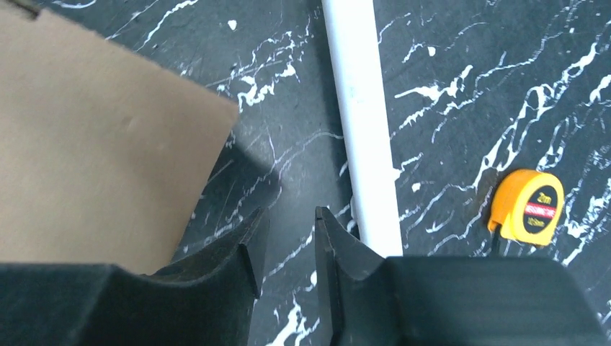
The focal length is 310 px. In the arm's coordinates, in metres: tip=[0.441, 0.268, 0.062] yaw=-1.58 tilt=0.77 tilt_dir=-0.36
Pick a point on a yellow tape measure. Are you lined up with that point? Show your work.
Yellow tape measure: pixel (529, 196)
Going straight down, the gripper lands at: (270, 196)
Offset right in the image ≈ 0.193 m
Offset up in the image ≈ -0.011 m
Image right, in the arm's axes = (cos(yaw), sin(yaw)) = (cos(-1.58), sin(-1.58)) = (-0.009, -1.000)
Image up, in the arm's axes = (-sin(yaw), cos(yaw)) = (1.000, -0.009)
Move = offset right * image right + offset up * image up = 0.193 * (-0.009, -1.000) + (-0.011) * (1.000, -0.009) = (-0.013, -0.193) m
New position = tip + move = (0.441, 0.268) + (-0.013, -0.193) = (0.428, 0.075) m
Distance to move = sqrt((-0.013)^2 + (-0.193)^2) = 0.193 m
Lined up (within 0.02 m)? 0.193 >= 0.02, so no
